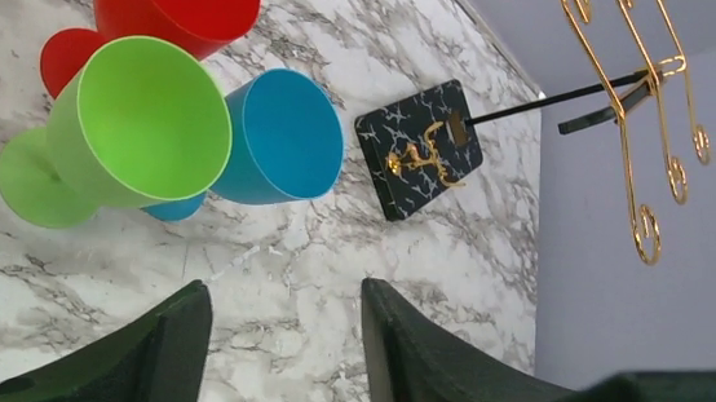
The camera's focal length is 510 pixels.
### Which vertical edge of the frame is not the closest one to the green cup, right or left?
Right.

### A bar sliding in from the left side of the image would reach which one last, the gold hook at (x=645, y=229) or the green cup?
The gold hook.

